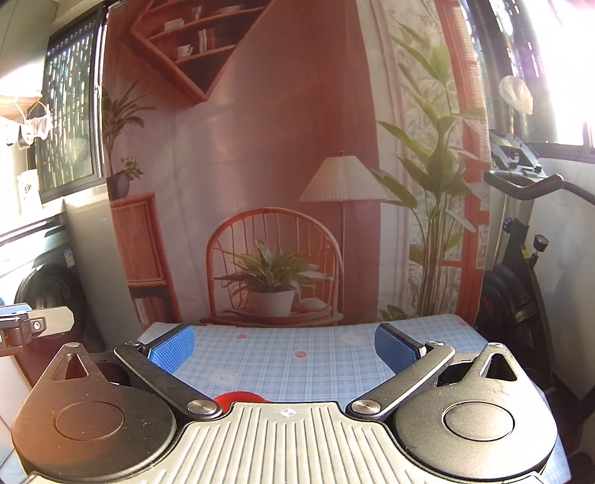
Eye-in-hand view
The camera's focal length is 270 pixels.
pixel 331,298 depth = 84.6cm
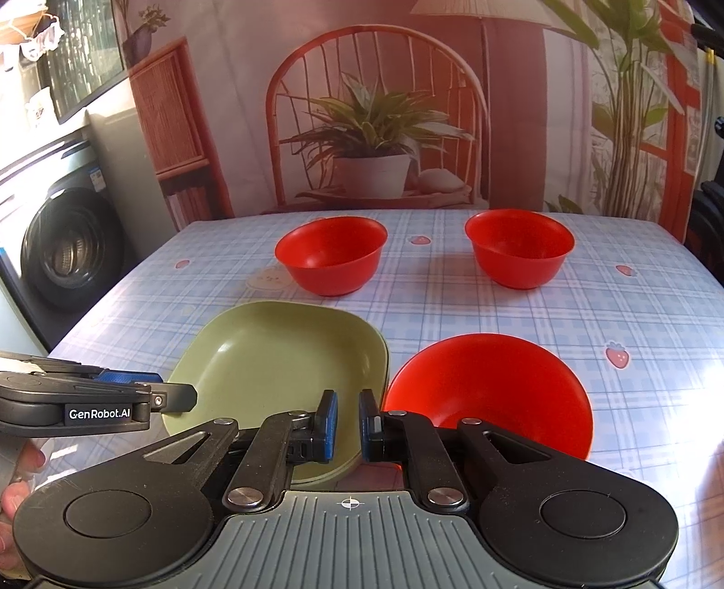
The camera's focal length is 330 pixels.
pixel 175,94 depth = 55.5cm
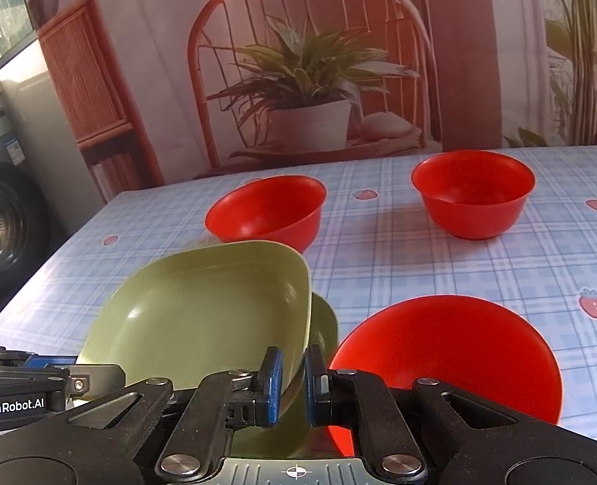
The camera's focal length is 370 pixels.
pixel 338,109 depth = 60.0cm
